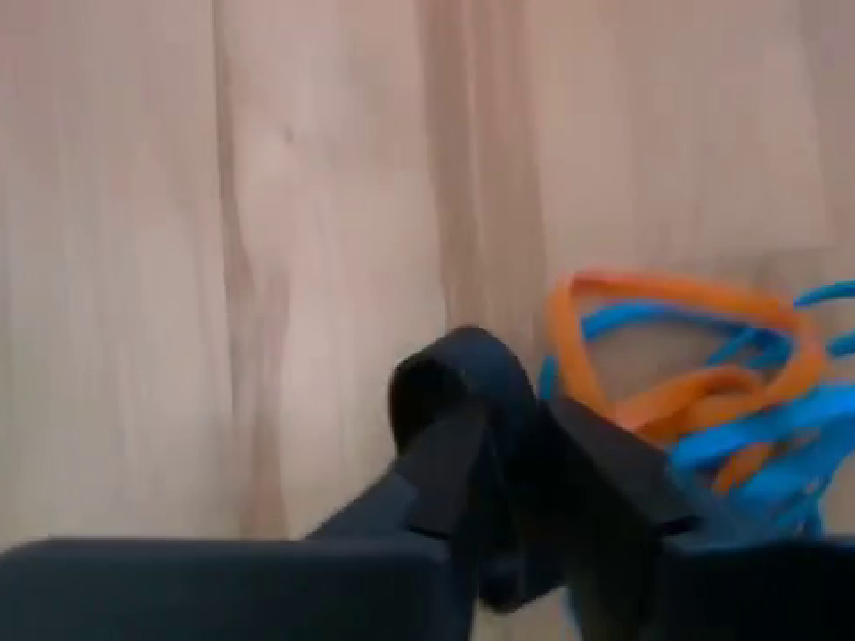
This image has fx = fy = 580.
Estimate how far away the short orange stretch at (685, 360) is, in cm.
10.8
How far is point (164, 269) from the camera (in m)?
0.125
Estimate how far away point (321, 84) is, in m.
0.132
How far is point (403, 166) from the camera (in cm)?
13.1
